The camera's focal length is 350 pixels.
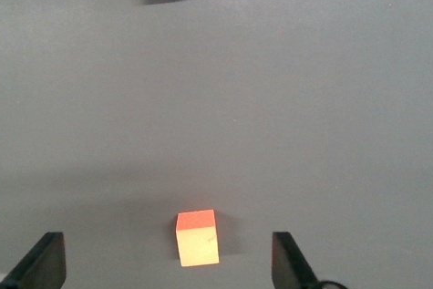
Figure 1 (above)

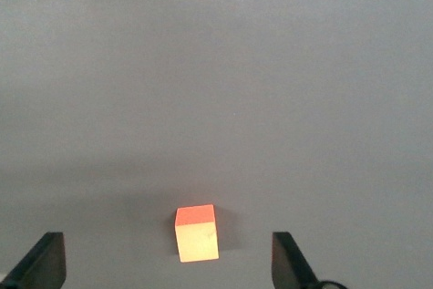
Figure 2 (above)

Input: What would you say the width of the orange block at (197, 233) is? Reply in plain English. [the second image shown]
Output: Looks like 64 millimeters.
